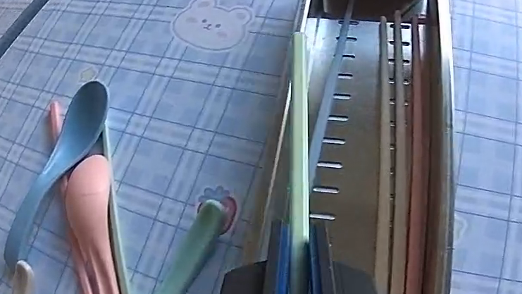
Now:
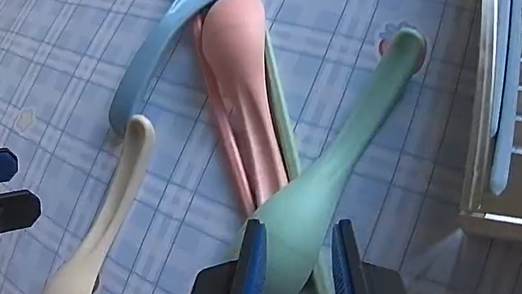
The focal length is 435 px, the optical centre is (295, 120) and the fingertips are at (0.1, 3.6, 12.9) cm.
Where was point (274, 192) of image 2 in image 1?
out of view
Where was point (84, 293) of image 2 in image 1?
out of view
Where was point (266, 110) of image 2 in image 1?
[110, 264]
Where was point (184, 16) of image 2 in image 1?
[54, 177]
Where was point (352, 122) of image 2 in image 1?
[170, 277]
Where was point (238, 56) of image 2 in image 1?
[88, 221]
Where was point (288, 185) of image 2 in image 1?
out of view
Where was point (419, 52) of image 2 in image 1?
[221, 220]
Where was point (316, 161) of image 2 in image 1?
out of view
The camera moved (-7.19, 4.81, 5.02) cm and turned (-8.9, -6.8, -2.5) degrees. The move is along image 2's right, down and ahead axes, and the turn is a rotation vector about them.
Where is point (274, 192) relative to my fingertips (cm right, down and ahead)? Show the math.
In image 1: out of view, so can't triangulate
Depth by eye: about 19.2 cm
Right of the camera = (x - centre x) * depth / focal length = (274 - 295) * 19.2 / 435 = -0.9 cm
Down from the camera = (y - centre y) * depth / focal length = (192 - 120) * 19.2 / 435 = 3.2 cm
Offset = (right, down, depth) - fingertips = (-0.9, 3.2, 19.2) - (0.1, 3.6, 12.9) = (-1.0, -0.4, 6.3) cm
If I closed now, would that point be between the fingertips? no
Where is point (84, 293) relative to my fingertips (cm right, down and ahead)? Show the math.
In image 1: out of view, so can't triangulate
Depth by eye: about 18.8 cm
Right of the camera: about -10.6 cm
Down from the camera: about 8.7 cm
Offset = (right, down, depth) - fingertips = (-10.6, 8.7, 18.8) - (0.1, 3.6, 12.9) = (-10.7, 5.1, 5.9) cm
If I closed now, would that point be between the fingertips? no
